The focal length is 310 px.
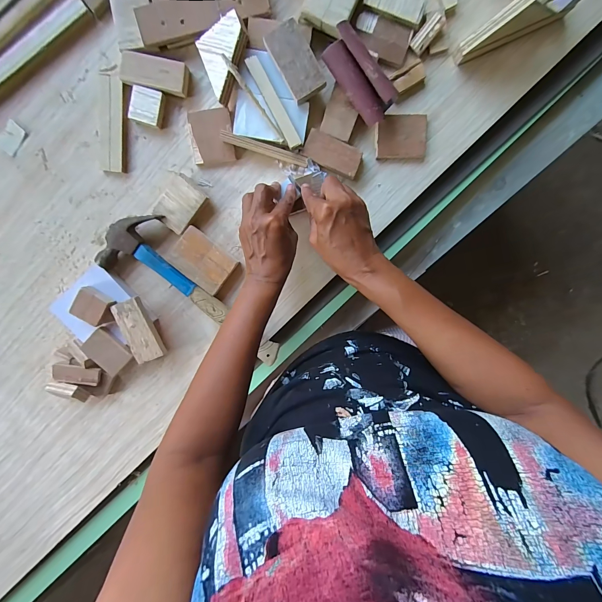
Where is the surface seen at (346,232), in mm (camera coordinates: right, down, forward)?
(46, -69, 310)

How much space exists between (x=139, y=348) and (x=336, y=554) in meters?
0.37

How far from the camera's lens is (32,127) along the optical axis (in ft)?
1.33

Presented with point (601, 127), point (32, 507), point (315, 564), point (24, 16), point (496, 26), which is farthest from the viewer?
point (601, 127)

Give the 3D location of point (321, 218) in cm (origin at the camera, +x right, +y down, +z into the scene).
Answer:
(2.1, -8.3, 30.8)

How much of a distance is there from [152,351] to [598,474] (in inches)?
18.38

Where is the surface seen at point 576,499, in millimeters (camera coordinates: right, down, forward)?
(131, 94, 148)

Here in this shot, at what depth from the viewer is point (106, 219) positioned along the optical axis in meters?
0.43

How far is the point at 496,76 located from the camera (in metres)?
0.39

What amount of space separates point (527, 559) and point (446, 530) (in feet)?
0.11

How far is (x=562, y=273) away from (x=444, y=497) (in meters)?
1.40

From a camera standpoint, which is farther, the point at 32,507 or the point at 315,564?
the point at 32,507

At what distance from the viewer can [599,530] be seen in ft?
0.46

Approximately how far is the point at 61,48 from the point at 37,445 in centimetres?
57.6

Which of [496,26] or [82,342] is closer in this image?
[496,26]

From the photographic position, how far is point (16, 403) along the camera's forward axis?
475 mm

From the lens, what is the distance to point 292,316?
453 millimetres

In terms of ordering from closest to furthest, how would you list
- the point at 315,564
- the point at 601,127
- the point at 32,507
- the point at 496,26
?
the point at 315,564
the point at 496,26
the point at 32,507
the point at 601,127

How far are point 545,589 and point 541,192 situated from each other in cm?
131.4

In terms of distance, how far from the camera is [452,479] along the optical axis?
16.7 cm

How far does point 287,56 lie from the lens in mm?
359

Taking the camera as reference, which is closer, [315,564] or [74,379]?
[315,564]

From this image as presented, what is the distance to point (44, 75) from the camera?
1.290 ft
